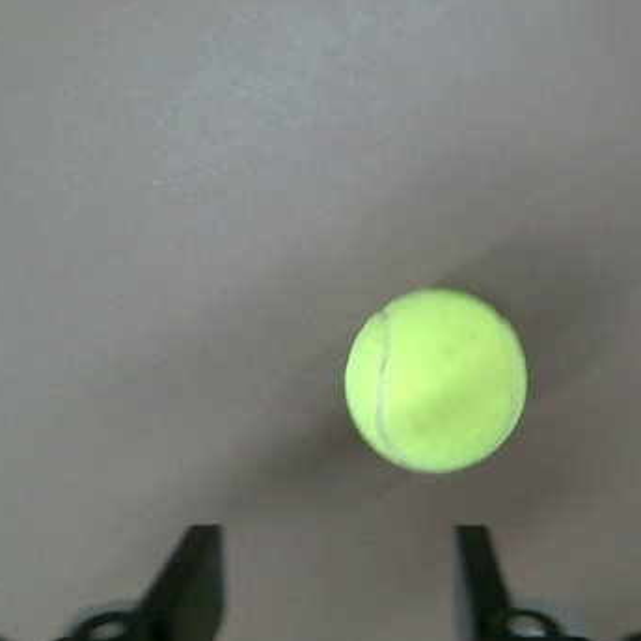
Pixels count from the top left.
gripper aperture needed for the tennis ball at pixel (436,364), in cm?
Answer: 6.4 cm.
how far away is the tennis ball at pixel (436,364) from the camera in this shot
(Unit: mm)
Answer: 243 mm.
